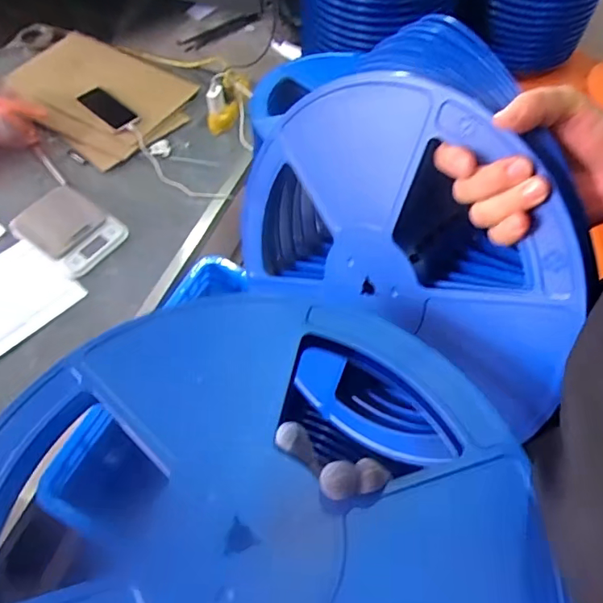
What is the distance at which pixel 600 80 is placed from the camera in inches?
45.44

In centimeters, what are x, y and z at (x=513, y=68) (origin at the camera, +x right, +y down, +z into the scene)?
(50.2, -55.0, 117.7)

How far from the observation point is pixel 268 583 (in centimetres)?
24.5

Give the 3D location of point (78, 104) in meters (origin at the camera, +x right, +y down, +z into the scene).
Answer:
(-0.527, -0.466, 1.178)

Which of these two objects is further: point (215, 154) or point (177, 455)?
point (215, 154)

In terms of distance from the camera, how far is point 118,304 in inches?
38.36

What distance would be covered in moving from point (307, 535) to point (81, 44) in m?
1.43

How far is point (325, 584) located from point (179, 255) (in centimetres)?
83.9

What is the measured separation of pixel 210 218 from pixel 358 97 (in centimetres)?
69.9

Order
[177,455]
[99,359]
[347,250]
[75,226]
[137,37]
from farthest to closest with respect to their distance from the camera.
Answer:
[137,37]
[75,226]
[347,250]
[99,359]
[177,455]

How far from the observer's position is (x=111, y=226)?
99.8cm

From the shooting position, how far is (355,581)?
247 mm

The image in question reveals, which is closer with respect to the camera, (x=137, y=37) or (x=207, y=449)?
(x=207, y=449)

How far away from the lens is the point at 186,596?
0.783 ft

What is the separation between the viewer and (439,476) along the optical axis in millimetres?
276

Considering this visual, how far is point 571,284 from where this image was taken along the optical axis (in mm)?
306

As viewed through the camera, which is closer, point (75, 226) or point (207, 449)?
point (207, 449)

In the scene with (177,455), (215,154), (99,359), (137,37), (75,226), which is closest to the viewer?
(177,455)

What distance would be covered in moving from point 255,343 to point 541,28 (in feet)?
3.69

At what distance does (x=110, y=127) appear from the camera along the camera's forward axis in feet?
3.76

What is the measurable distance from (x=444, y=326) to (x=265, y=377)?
145mm

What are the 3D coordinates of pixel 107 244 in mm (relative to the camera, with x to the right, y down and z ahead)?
(-384, -113, 986)

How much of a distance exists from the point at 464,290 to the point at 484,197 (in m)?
0.07
